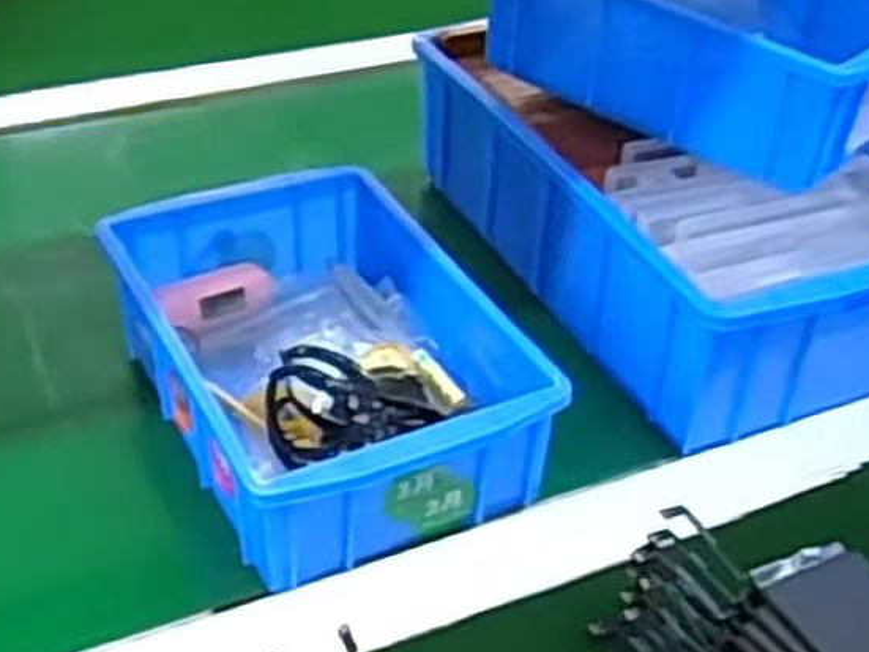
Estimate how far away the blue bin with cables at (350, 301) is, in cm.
54.6
